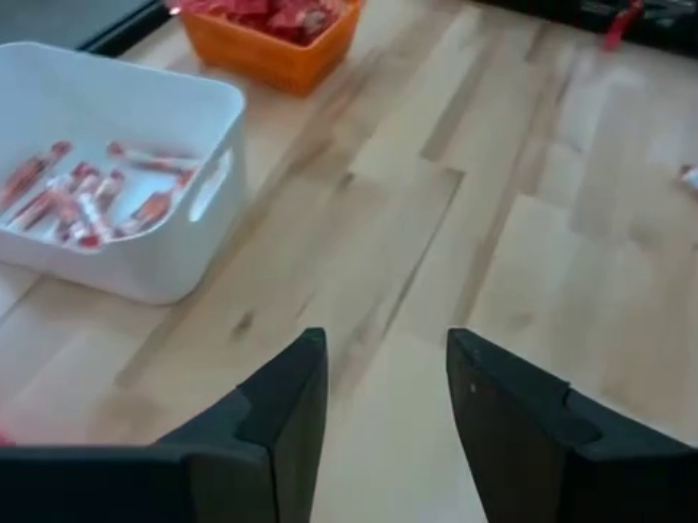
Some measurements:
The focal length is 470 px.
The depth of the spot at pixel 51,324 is 30 centimeters.
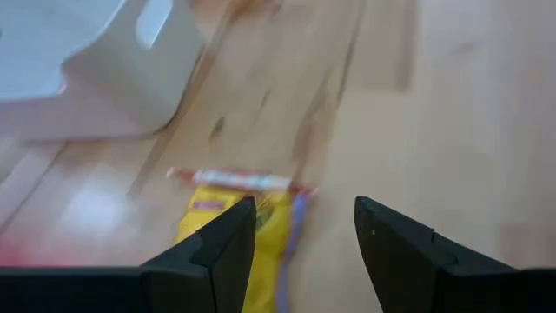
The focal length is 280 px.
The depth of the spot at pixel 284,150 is 18 centimeters.
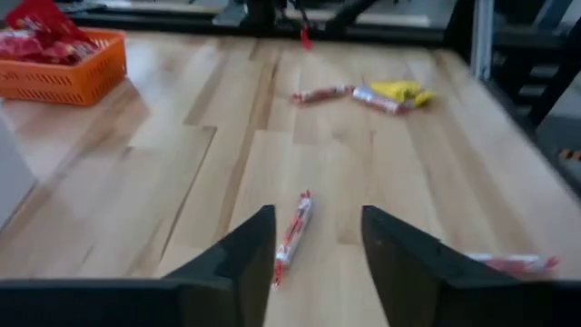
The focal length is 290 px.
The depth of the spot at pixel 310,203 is 26 centimeters.
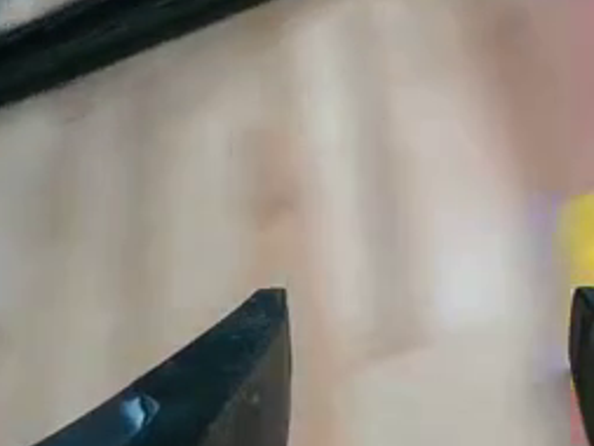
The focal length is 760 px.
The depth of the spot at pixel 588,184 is 30 centimeters.
